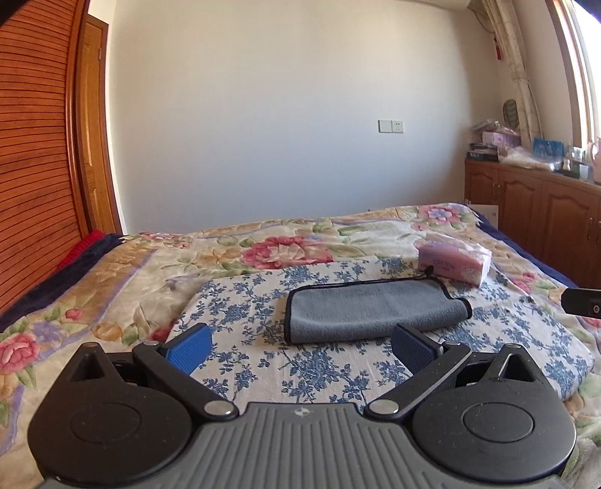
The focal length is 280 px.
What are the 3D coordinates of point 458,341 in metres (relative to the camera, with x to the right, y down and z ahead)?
(0.230, 0.120, 0.361)

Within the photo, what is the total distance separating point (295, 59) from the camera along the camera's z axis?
1.436m

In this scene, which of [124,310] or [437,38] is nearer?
[124,310]

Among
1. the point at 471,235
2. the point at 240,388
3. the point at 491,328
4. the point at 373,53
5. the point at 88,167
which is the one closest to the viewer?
the point at 240,388

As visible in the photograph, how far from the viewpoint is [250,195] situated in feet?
5.782

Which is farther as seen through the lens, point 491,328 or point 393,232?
point 393,232

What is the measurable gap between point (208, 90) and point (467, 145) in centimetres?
182.4

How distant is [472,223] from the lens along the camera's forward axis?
941mm

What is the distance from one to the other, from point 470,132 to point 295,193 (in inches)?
54.03

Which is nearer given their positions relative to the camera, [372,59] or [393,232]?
[393,232]

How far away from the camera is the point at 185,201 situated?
1746 mm

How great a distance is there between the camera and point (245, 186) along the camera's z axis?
173.9cm

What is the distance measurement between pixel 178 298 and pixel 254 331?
266 mm

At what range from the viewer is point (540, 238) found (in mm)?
1077

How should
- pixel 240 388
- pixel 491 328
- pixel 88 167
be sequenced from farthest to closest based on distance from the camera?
pixel 88 167
pixel 491 328
pixel 240 388

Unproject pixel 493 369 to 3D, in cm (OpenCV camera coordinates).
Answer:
(6.2, 3.6, 7.1)

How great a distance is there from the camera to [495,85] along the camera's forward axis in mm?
1460

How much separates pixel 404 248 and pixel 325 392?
1.859ft

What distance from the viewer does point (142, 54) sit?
130.1 cm

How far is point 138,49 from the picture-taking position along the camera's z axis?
1278 millimetres

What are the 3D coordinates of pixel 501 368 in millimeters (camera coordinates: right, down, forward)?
(66, 36, 71)

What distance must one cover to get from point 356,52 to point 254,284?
1686 mm

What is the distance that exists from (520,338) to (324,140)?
160.2 centimetres
